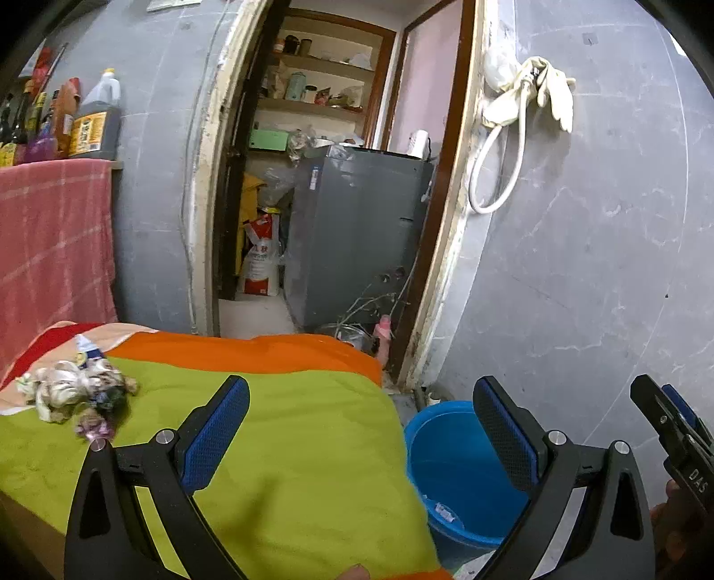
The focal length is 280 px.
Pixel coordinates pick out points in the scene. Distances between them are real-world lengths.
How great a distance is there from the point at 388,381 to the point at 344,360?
0.805 meters

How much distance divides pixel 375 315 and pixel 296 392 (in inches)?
36.55

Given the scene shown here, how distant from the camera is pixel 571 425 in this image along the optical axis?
46.1 centimetres

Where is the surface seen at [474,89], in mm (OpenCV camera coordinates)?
(362, -661, 607)

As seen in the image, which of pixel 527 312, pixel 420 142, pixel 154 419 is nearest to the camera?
pixel 154 419

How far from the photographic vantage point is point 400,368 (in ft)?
3.329

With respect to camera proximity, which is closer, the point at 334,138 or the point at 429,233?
the point at 429,233

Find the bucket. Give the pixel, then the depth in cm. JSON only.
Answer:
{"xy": [451, 474], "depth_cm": 43.8}

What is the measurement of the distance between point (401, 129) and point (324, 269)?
1.037 metres

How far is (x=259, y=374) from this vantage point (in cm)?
26.2

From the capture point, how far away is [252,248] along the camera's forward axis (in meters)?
1.459

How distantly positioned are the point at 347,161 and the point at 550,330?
0.876 metres

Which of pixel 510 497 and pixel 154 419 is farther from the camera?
pixel 510 497

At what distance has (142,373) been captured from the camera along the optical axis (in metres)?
0.211

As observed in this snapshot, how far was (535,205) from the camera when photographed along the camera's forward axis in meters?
0.607

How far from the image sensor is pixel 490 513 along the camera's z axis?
1.174ft

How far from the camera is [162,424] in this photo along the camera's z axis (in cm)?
17.2

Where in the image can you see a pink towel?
(54, 249)

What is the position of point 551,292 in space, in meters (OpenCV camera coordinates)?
(0.490, -0.023, 0.570)
